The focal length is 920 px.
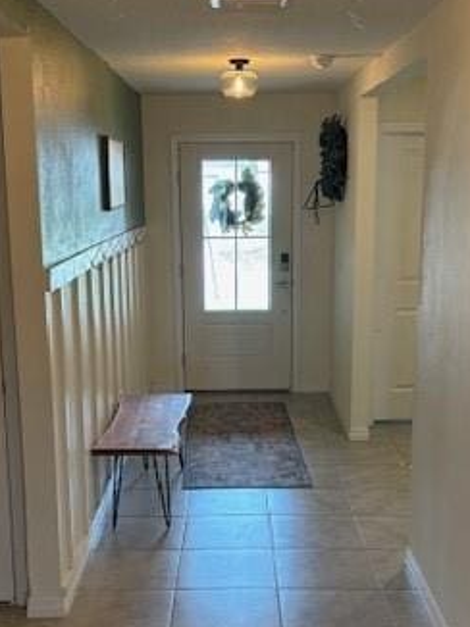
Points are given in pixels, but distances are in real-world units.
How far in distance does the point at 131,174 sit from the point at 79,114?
78.8 inches

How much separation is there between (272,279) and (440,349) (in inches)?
149

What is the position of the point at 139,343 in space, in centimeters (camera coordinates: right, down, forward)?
(-64, 21, 619)

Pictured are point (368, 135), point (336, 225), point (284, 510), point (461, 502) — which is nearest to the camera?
point (461, 502)

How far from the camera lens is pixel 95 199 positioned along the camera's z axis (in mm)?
4490

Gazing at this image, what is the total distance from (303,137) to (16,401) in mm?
3940

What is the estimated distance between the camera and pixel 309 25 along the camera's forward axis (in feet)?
12.1

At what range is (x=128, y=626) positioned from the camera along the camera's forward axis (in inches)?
132

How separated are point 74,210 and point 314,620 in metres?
1.94

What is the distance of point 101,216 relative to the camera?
4677 mm

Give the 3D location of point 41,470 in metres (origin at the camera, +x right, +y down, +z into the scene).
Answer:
(-0.72, 0.59, 3.39)

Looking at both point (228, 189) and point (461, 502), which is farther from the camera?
point (228, 189)

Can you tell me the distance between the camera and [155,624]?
3359 millimetres

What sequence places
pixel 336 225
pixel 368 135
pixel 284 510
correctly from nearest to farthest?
pixel 284 510 < pixel 368 135 < pixel 336 225

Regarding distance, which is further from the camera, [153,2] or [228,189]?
[228,189]

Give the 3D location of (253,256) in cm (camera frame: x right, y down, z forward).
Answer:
(14, -42, 697)

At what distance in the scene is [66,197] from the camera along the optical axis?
148 inches

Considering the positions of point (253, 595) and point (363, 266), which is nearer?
point (253, 595)

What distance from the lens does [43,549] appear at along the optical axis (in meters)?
3.42

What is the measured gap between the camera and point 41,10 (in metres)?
3.26

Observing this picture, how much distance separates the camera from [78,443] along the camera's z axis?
3.90 m

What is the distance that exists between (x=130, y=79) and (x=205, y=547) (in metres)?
2.97

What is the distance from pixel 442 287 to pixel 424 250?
14.2 inches
